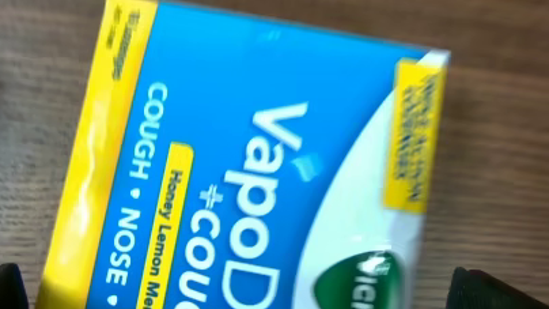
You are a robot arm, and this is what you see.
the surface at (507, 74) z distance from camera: 0.136 metres
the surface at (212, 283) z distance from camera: 0.091 metres
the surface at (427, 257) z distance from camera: 0.128 metres
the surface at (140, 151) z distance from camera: 0.092 metres
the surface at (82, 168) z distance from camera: 0.091 metres
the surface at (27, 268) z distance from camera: 0.116 metres
